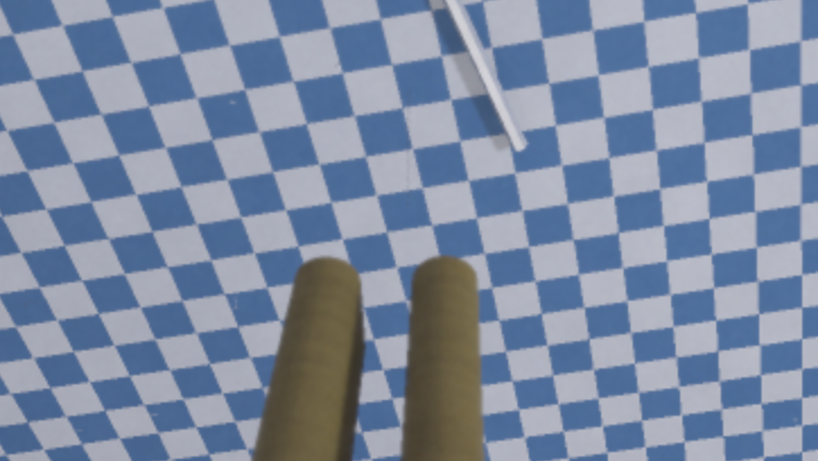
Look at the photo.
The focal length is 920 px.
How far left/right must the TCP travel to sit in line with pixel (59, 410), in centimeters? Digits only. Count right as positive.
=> -9.7
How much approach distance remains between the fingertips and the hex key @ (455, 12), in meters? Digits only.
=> 0.085
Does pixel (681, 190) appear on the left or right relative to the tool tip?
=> right
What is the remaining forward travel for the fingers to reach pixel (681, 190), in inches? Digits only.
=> 3.5
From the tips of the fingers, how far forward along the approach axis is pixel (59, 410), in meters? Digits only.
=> 0.089
